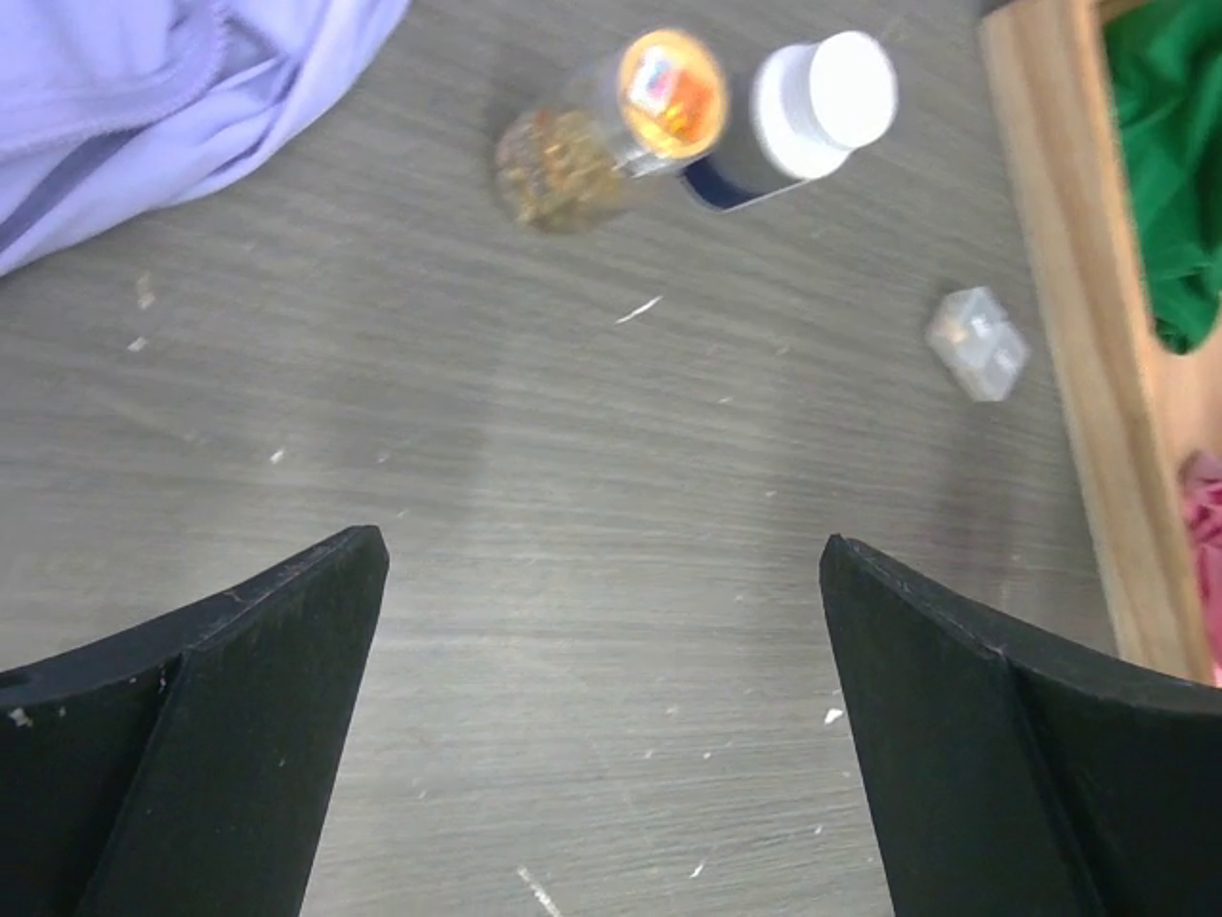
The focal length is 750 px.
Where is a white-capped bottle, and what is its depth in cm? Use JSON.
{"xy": [816, 104], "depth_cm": 26.0}
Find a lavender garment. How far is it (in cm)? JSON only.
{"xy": [138, 104], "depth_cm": 22.0}
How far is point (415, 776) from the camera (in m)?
0.294
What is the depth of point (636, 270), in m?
0.327
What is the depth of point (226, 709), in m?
0.089
